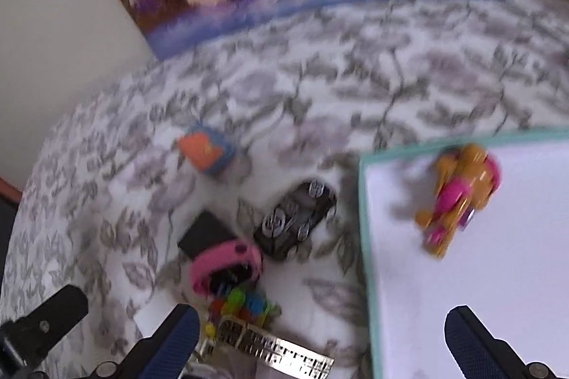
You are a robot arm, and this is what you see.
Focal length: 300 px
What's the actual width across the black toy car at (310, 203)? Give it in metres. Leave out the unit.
0.03
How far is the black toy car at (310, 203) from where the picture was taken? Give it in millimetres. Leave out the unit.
222
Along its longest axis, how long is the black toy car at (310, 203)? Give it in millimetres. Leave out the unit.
72
